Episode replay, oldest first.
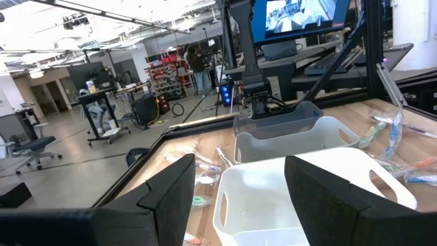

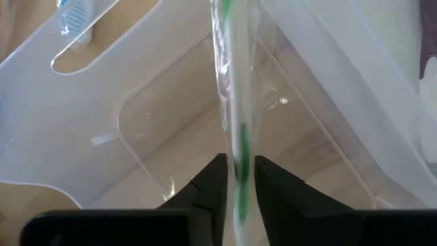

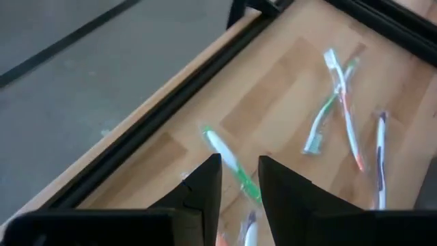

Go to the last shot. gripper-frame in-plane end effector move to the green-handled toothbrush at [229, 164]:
Left: 0.0 centimeters; down: 8.1 centimeters
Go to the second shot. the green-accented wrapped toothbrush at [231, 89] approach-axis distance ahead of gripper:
4.7 centimeters
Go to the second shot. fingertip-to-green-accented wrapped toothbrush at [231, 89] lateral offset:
Left: 0.3 centimeters
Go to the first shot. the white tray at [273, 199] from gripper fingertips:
25.8 centimeters
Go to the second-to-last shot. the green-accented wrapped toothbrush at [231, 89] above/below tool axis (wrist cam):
Up: 2.8 centimeters
